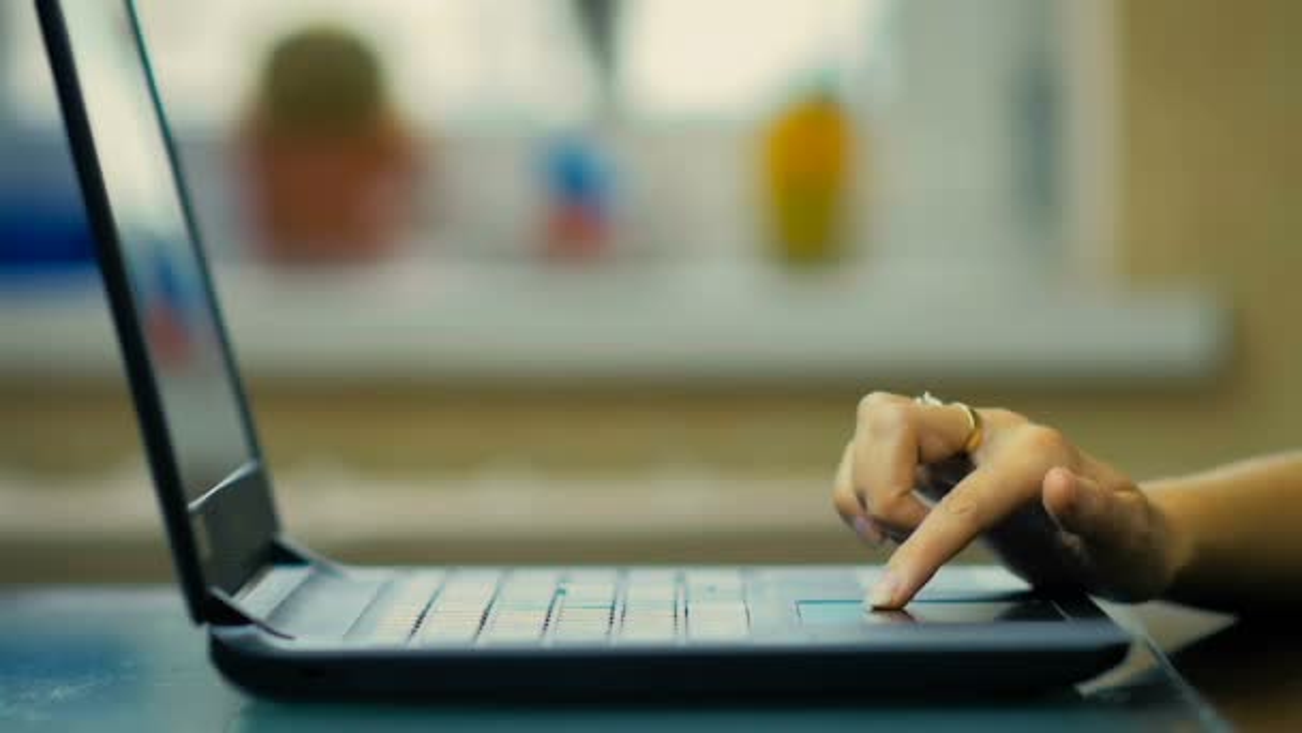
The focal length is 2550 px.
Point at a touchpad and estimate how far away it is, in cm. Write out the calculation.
Pixel: (926, 611)
Endpoints: (799, 614), (1058, 611)
Size in the image = sqrt((1058 - 799)^2 + (614 - 611)^2) = 259 px
Physical size: about 6.9 cm
Depth = focal length * physical size / size in the image = 2550 * 6.9 / 259 = 67.9 cm
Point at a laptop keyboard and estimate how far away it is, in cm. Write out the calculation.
Pixel: (564, 609)
Endpoints: (350, 635), (744, 605)
Size in the image = sqrt((744 - 350)^2 + (635 - 605)^2) = 395 px
Physical size: about 10.7 cm
Depth = focal length * physical size / size in the image = 2550 * 10.7 / 395 = 69.1 cm
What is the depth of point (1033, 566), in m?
0.72
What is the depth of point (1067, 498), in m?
0.67
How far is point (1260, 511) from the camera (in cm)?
75.4
